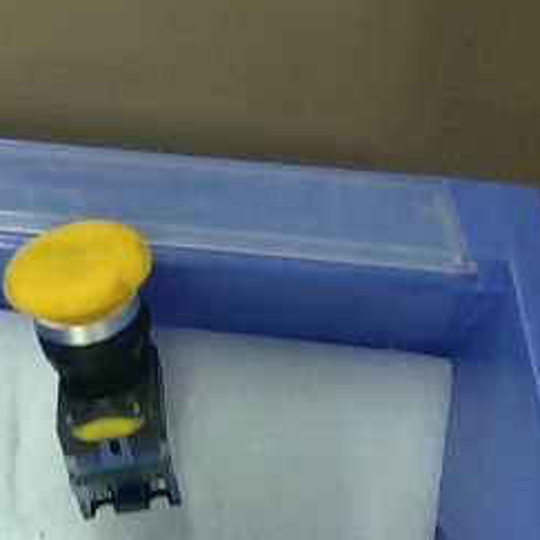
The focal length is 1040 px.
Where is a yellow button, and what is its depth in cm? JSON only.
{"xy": [74, 276], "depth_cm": 24.6}
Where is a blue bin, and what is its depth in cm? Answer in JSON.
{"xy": [416, 265], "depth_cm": 27.0}
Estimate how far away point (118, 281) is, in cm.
24.5
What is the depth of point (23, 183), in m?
0.280
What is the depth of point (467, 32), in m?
0.328
